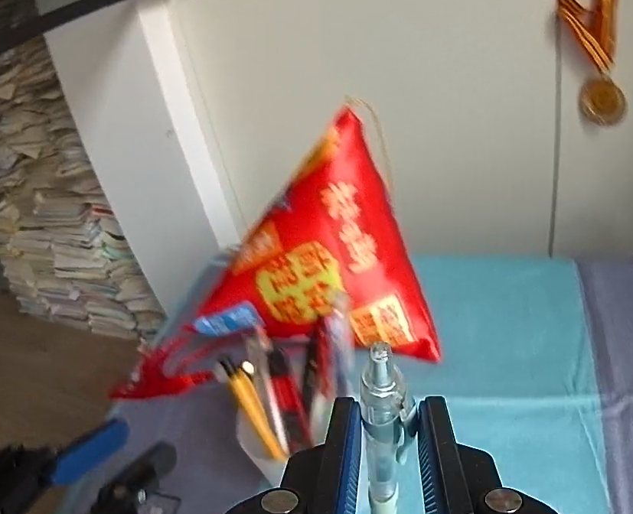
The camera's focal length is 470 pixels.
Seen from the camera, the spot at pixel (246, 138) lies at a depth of 73.0 centimeters.
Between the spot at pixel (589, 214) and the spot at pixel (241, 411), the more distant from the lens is the spot at pixel (589, 214).
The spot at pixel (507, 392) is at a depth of 33.2 centimeters.
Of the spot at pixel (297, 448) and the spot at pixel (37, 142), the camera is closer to the spot at pixel (297, 448).
